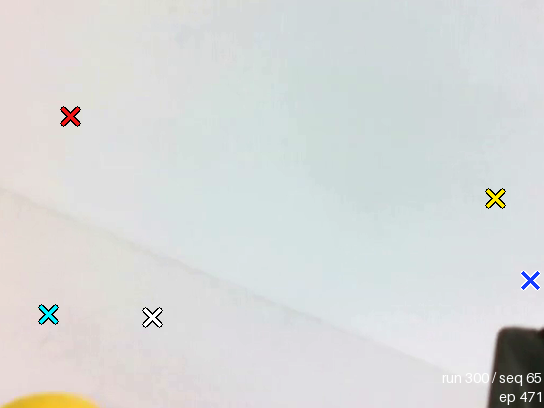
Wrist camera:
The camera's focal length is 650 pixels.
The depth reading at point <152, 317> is 56 cm.
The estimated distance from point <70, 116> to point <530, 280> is 43 cm.
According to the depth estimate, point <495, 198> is 51 cm from the camera.
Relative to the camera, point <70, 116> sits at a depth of 61 cm.
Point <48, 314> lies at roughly 55 cm from the camera.
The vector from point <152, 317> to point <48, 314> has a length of 8 cm.
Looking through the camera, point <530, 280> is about 53 cm away.
